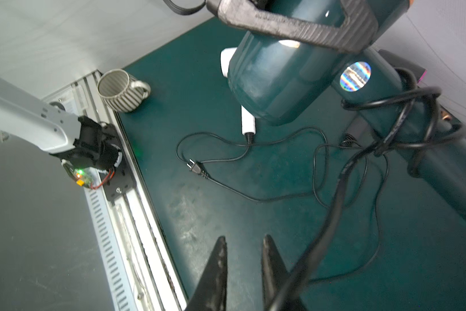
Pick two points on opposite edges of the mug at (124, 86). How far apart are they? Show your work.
Real size ≈ 9.7 cm
Opposite edges: (112, 108), (131, 75)
Size in pixels = √((131 − 112)² + (108 − 75)²) = 38 px
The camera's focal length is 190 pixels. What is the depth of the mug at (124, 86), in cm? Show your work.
Distance = focal length × real size ÷ size in pixels = 190 × 9.7 ÷ 38 = 48.5 cm
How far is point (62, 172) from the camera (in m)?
0.519
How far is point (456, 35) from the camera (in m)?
0.418
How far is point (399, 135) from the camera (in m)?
0.132
